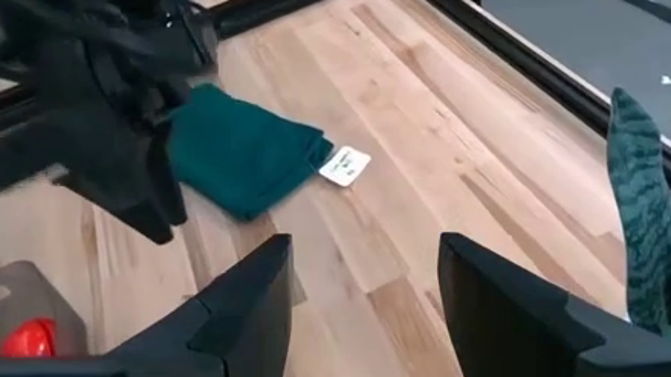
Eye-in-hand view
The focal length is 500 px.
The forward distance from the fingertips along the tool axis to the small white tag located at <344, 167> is 0.386 m.
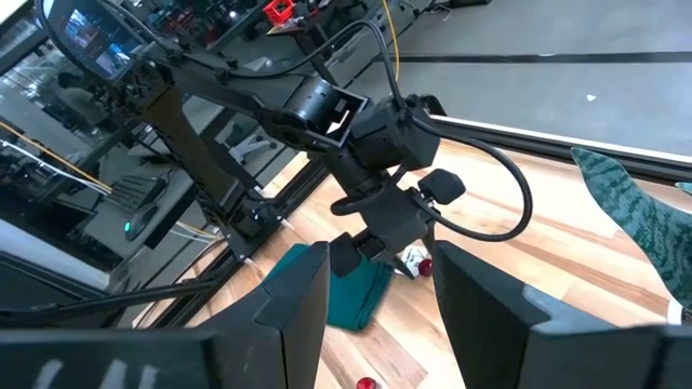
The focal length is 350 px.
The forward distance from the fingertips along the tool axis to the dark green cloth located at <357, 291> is 0.327 m.
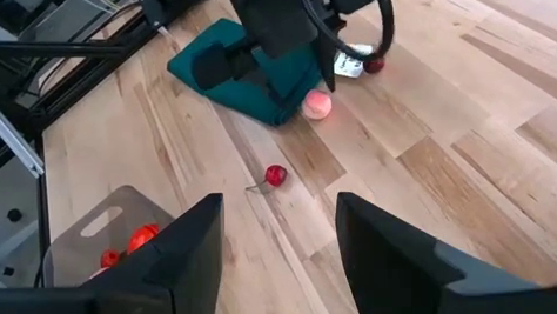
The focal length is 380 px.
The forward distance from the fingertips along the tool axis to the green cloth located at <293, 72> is 0.376 m.
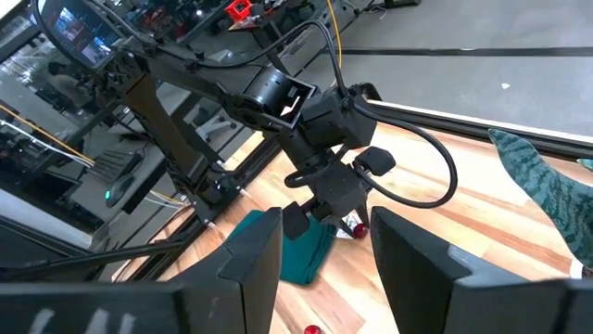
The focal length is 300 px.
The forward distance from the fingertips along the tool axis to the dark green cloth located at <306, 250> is 0.325 m.
